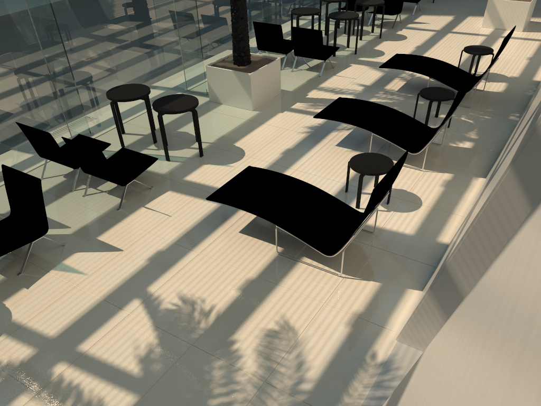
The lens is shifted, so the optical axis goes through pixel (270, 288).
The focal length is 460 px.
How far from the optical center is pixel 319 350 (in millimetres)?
4293

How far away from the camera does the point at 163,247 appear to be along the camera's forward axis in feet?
18.1

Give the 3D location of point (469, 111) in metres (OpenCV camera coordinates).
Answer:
(3.53, -3.13, 8.14)

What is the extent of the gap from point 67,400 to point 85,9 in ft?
19.5

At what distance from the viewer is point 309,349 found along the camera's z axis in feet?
14.1

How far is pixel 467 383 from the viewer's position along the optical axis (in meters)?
0.67

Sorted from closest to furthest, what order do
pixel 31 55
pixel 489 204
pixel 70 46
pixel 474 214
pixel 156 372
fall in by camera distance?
pixel 489 204
pixel 474 214
pixel 156 372
pixel 31 55
pixel 70 46

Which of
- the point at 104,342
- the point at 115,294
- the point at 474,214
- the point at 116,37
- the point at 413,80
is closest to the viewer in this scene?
the point at 474,214

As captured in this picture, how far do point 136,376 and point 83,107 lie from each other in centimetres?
524

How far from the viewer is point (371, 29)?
1215 centimetres

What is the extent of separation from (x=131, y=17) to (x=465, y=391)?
868 cm

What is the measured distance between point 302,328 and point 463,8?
44.2 feet

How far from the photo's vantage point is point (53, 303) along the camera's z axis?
486 cm

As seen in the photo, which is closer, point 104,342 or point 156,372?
point 156,372

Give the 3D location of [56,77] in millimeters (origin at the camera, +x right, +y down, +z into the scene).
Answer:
(-3110, -3066, 6703)

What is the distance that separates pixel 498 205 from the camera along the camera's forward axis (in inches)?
120

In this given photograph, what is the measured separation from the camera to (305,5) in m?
11.8

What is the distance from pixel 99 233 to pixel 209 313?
2080 millimetres

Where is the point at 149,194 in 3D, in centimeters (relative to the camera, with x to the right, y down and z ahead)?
(-168, -131, 641)

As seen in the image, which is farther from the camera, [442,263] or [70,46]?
[70,46]

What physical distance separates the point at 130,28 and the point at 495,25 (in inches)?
370

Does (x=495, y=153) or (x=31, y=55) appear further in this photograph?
(x=495, y=153)

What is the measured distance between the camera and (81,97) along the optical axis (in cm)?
729
